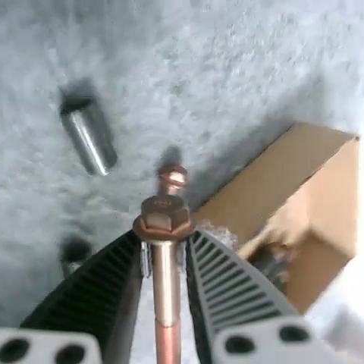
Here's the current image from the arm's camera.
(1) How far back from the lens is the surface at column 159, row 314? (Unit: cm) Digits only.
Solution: 12.2
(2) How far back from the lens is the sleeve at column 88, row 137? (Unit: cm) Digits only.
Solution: 16.2
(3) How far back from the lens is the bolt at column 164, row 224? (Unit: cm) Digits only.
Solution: 10.7
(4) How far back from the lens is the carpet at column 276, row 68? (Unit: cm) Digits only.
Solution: 24.8
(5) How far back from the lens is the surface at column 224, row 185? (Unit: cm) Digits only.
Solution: 25.9
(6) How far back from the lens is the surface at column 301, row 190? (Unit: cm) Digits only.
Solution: 33.0
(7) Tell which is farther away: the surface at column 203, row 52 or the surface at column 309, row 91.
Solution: surface at column 309, row 91
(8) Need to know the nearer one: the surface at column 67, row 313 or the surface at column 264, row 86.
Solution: surface at column 67, row 313
